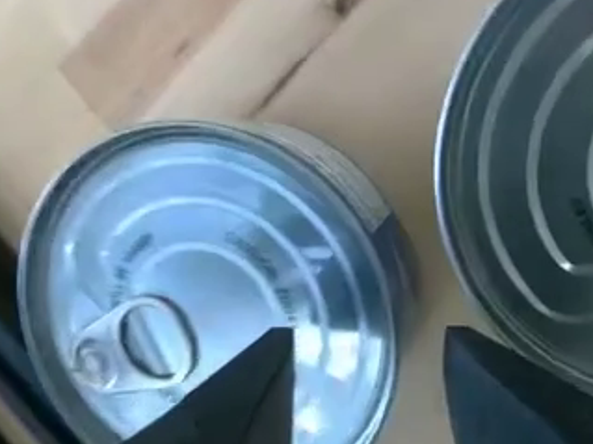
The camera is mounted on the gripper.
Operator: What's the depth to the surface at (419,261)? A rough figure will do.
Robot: 0.14 m.
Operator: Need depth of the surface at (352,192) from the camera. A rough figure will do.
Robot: 0.11 m.
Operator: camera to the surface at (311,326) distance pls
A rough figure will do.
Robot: 0.11 m.
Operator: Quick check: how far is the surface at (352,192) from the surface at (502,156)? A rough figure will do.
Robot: 0.03 m.
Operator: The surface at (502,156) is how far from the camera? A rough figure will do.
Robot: 0.10 m.
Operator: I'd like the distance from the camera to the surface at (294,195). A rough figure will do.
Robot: 0.11 m.
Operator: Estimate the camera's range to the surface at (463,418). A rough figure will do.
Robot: 0.09 m.
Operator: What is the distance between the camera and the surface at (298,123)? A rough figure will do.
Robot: 0.14 m.
